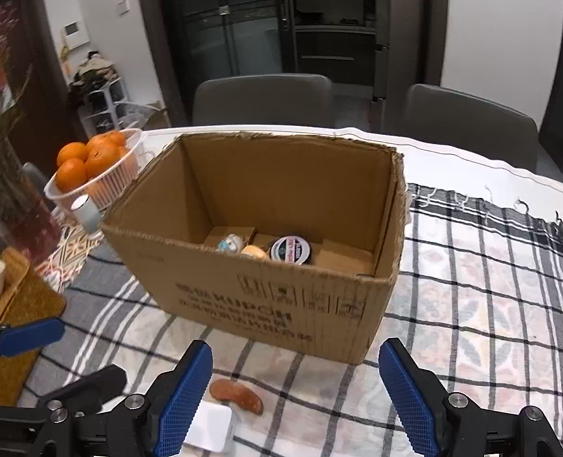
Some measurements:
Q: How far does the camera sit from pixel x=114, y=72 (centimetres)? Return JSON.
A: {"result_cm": 145.9}
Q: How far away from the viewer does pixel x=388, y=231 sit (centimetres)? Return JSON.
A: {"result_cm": 23.7}
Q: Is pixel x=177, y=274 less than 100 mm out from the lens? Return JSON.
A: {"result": false}
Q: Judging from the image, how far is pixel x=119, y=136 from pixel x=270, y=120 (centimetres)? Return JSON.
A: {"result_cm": 36.3}
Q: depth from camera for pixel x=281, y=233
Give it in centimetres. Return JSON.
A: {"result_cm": 35.9}
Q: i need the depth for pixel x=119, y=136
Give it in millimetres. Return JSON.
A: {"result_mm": 571}
